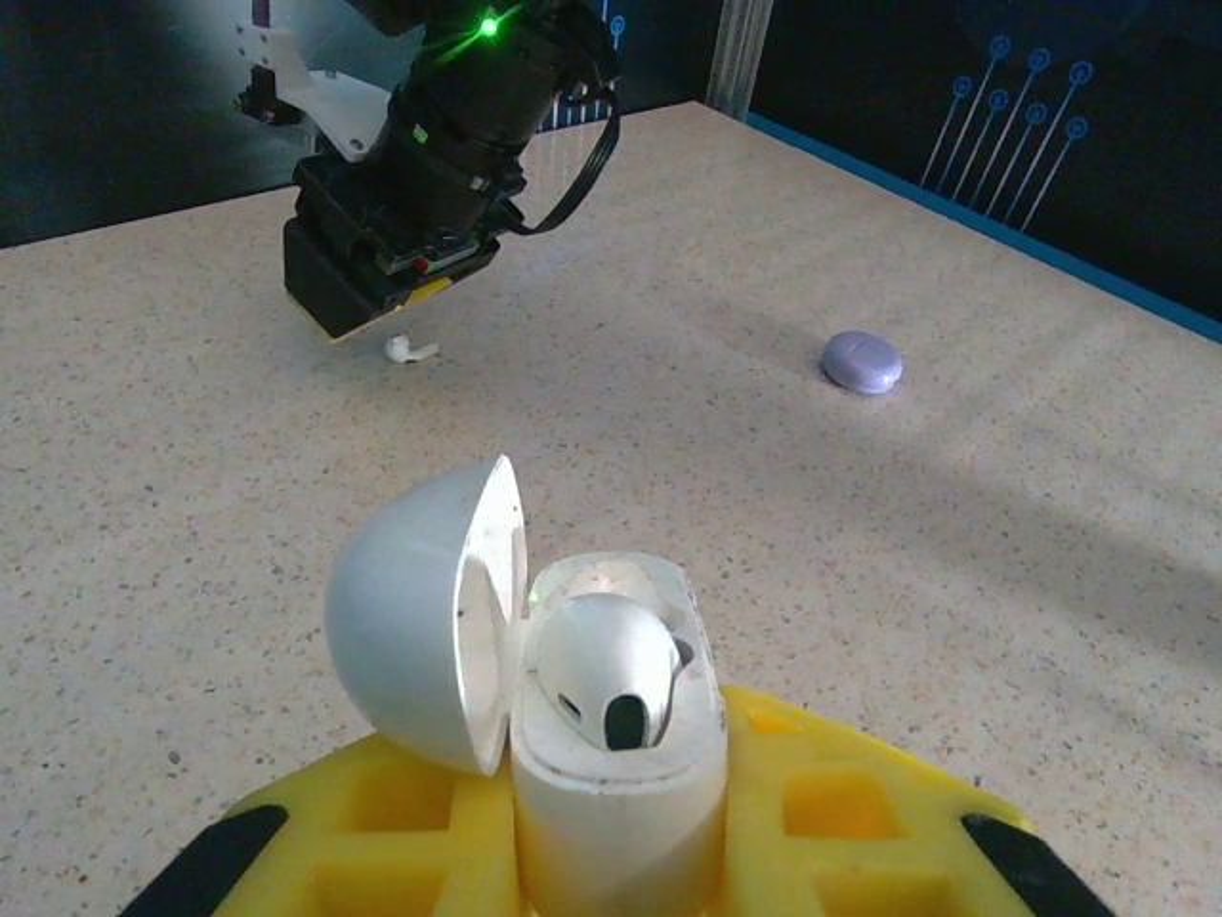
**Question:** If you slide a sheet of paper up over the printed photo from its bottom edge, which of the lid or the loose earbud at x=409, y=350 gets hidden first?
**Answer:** the lid

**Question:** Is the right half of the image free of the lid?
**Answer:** yes

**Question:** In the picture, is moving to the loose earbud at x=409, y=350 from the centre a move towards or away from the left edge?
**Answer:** towards

